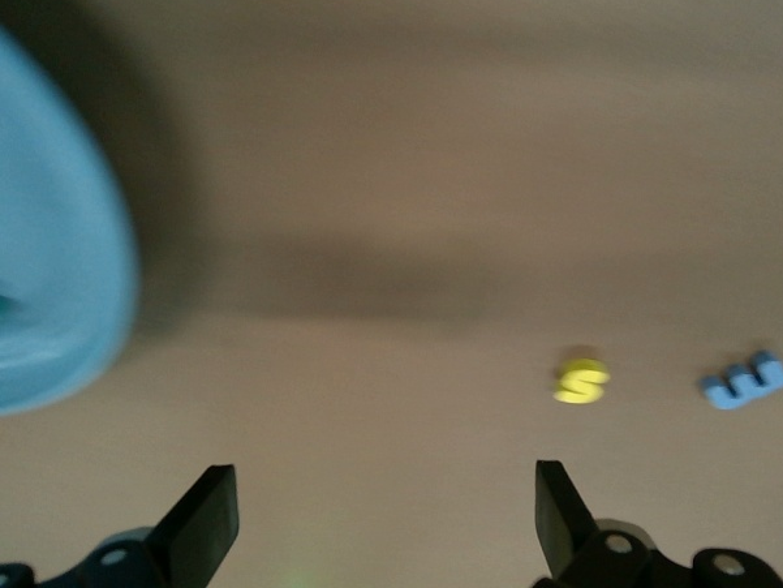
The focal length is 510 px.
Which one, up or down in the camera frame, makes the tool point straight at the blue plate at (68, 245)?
up
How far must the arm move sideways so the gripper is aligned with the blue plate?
left: 4.8 inches
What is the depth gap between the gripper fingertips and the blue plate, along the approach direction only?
1.1 inches
